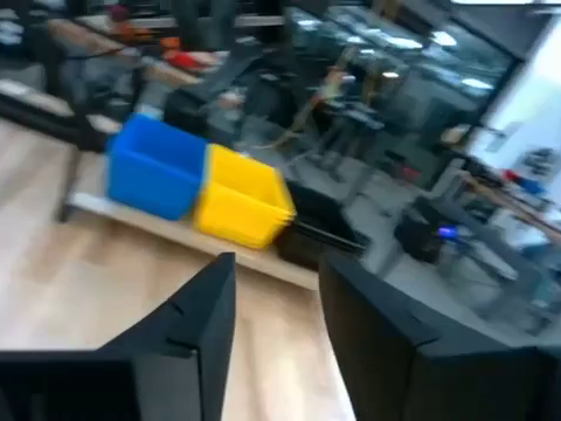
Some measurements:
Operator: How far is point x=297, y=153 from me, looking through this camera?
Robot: Approximately 421.6 cm
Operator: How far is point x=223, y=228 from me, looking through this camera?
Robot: Approximately 47.4 cm
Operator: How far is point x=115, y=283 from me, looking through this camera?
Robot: Approximately 39.0 cm
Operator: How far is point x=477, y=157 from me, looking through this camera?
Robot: Approximately 385.3 cm
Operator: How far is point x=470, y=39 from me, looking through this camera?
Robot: Approximately 379.5 cm
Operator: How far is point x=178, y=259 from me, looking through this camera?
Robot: Approximately 47.7 cm
